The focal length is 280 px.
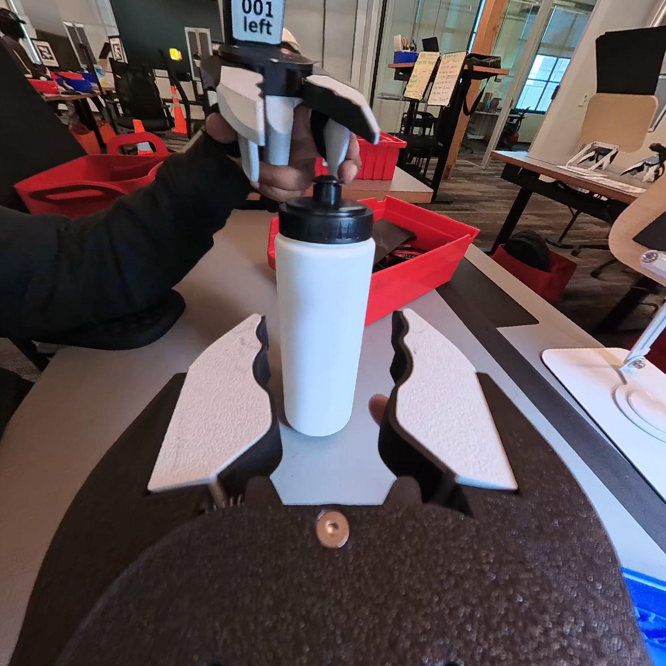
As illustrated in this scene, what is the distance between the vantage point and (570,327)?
46.4cm

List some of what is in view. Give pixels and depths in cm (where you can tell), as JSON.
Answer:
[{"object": "dark strip", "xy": [504, 306], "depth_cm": 49.6}, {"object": "red bin", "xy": [415, 263], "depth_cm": 38.5}, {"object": "red basket", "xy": [83, 180]}, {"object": "grey bench", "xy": [223, 252], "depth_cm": 55.8}]

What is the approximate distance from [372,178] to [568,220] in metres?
3.677

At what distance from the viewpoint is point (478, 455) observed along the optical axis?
0.065 metres

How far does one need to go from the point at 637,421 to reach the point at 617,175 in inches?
79.50

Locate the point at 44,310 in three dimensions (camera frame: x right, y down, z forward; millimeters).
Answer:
(-304, -24, 294)

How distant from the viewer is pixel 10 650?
16.8 centimetres

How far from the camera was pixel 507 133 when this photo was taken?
490.6cm

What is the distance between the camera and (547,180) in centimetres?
171.5

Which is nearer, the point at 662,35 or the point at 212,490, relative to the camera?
the point at 212,490

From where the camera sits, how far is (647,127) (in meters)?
1.319

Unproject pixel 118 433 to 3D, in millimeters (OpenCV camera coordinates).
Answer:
(-209, 98, 272)

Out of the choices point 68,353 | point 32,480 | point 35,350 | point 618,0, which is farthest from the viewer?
point 618,0

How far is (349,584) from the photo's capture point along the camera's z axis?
0.043m

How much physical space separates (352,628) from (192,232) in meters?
0.337

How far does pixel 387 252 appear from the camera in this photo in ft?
1.579

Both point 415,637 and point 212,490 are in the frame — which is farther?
point 212,490

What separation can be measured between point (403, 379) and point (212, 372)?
0.061 metres
